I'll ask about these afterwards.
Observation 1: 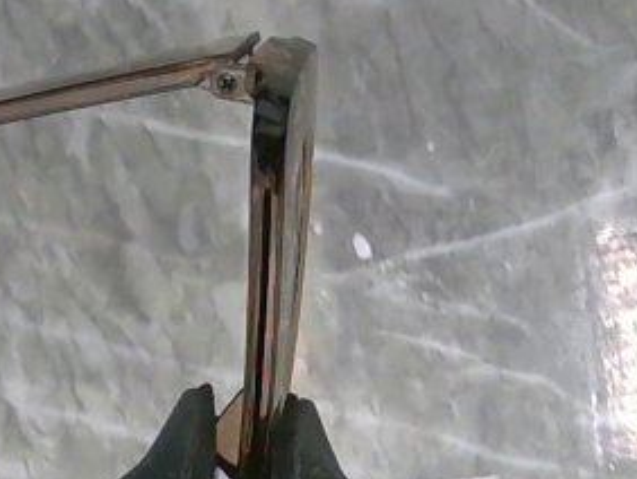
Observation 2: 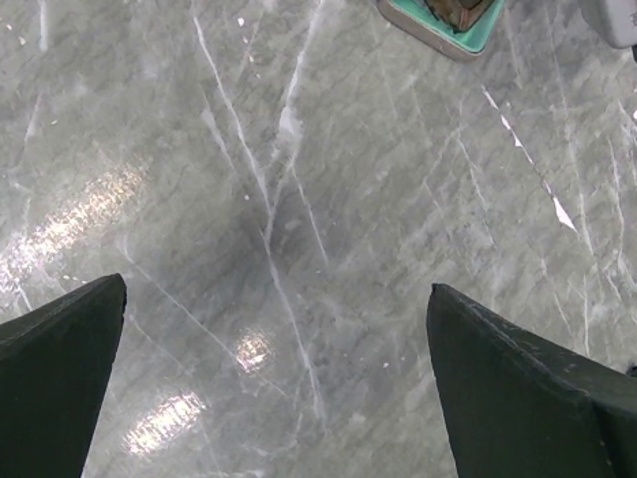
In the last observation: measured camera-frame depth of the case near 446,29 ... 30.3 centimeters
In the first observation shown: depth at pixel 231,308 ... 29.4 centimeters
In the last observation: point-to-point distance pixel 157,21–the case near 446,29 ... 16.0 centimeters
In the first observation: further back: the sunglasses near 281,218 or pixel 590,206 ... pixel 590,206
